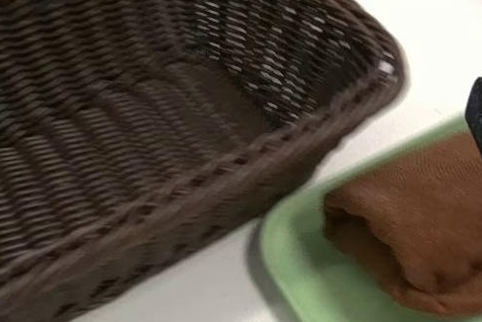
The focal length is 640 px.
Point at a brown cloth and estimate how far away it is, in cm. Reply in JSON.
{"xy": [415, 214], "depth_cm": 28.1}
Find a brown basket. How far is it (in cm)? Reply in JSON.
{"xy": [191, 66], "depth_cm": 43.9}
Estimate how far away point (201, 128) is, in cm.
39.9
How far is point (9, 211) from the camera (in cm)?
37.2
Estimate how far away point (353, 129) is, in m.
0.29
